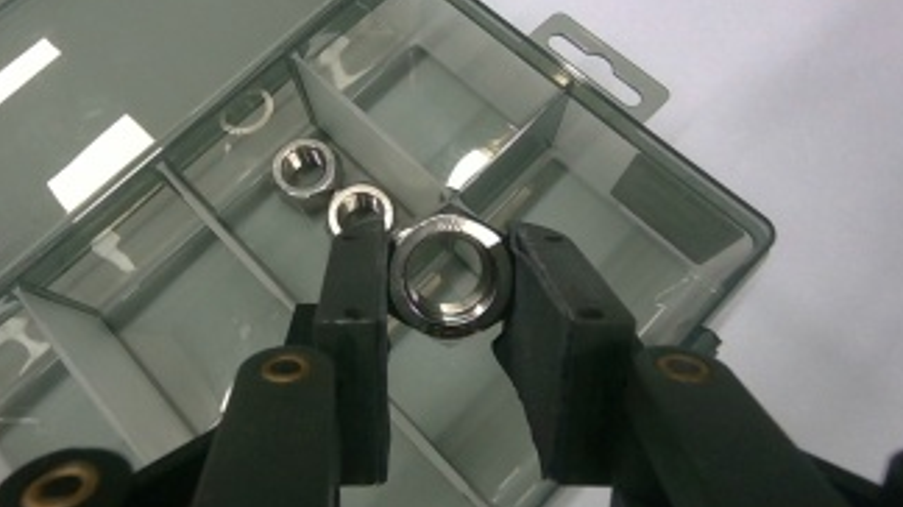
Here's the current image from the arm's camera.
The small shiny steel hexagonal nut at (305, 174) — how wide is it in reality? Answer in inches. Roughly 0.8 in.
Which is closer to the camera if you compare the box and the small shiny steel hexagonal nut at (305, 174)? The box.
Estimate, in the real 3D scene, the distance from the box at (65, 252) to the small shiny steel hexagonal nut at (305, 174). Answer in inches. Roughly 2.9 in.
